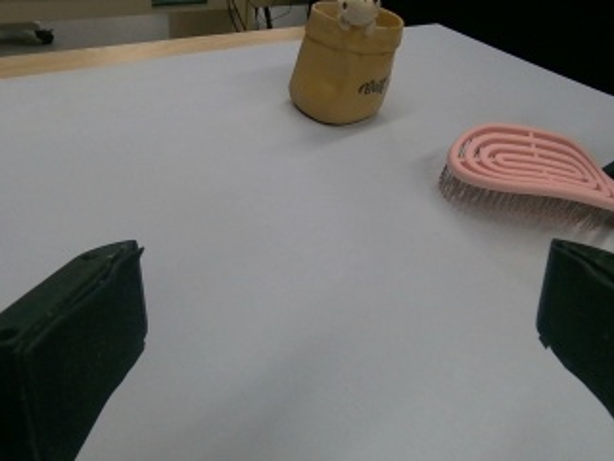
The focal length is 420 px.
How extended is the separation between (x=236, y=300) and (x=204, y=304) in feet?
0.05

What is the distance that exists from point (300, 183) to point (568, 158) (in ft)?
0.63

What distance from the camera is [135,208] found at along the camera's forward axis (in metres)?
0.23

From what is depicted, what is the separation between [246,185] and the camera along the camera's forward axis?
26.4 centimetres

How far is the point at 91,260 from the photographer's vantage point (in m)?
0.08

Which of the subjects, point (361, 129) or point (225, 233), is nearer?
point (225, 233)

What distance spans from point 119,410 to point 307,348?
7.7cm

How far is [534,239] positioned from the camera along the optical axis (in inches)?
10.74

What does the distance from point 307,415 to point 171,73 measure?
12.67 inches

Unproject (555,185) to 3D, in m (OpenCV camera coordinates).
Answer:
(0.160, -0.029, 0.270)

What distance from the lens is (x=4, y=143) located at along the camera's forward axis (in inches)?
10.05

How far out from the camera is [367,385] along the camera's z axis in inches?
6.85

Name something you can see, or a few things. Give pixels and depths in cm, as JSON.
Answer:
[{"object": "hairbrush", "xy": [532, 173], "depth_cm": 27.8}, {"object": "pouch", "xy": [346, 73], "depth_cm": 31.4}]

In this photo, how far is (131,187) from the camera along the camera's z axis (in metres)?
0.24

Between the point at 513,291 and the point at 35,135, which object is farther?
the point at 35,135

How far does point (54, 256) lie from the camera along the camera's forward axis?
0.20 meters

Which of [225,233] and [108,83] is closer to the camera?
[225,233]

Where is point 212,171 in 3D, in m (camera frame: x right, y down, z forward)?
(-0.062, -0.038, 0.269)
